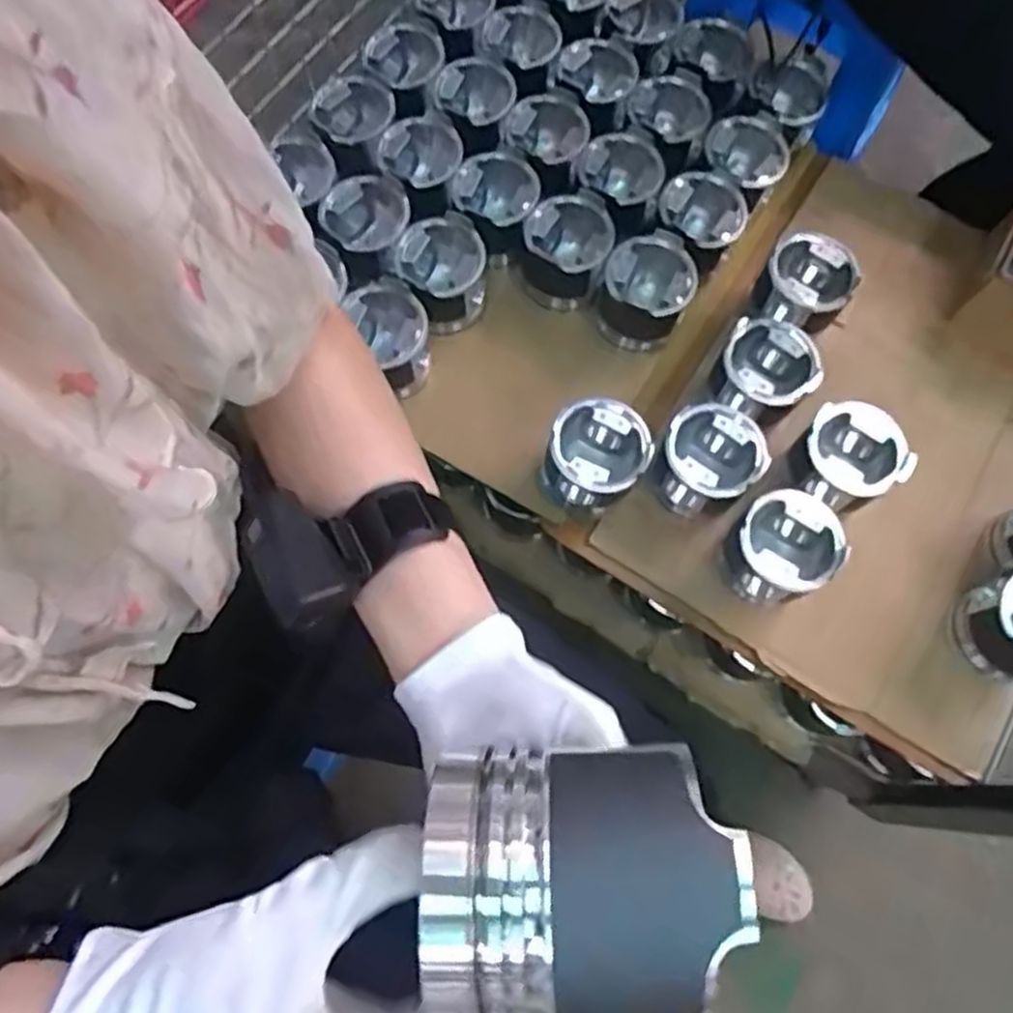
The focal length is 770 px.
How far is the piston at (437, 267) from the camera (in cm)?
87.3
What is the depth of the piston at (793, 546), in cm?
78.9
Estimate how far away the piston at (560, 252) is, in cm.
88.9
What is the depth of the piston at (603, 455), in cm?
80.4
